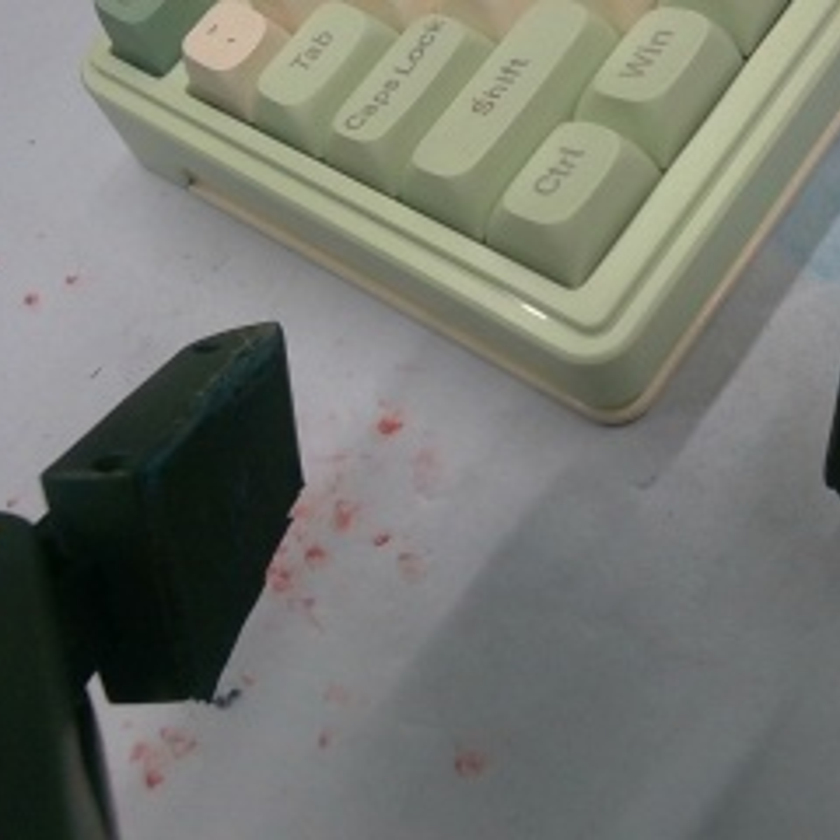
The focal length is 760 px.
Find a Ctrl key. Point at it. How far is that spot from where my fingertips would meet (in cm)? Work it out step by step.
Where the fingertips would meet: pixel (559, 387), depth ≈ 10.8 cm
Ctrl key: pixel (579, 190), depth ≈ 10.8 cm
Ahead = object depth - fingertip depth = 10.8 - 10.8 = 0.0 cm
Right of the fingertips ≈ 0.3 cm
Down from the fingertips ≈ -2.8 cm
Total distance = √(ahead² + right² + down²) = √(0.0² + 0.3² + (-2.8)²) = 2.8 cm
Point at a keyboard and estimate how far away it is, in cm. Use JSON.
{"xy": [533, 162], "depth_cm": 11.3}
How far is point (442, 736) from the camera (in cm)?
11.4
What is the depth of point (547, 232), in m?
0.108
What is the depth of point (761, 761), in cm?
10.0
